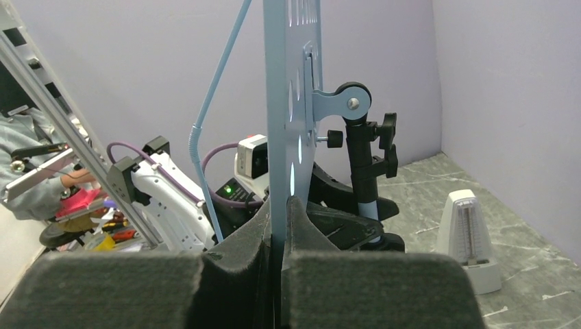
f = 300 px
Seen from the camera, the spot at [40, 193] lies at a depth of 135 centimetres.
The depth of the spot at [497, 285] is 55 centimetres.
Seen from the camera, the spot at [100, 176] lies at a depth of 84 centimetres.
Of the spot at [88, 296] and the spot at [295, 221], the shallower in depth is the spot at [88, 296].
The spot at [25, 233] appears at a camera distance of 212 centimetres.
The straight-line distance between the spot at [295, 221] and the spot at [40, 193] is 172 centimetres.
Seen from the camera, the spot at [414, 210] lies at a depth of 78 centimetres.
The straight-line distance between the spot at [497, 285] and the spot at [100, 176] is 100 centimetres.
